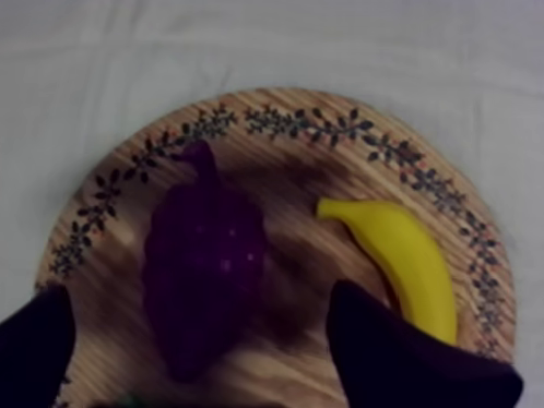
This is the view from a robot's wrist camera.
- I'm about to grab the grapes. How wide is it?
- About 6.2 centimetres, judging by the image.
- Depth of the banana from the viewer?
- Close to 21.2 centimetres.
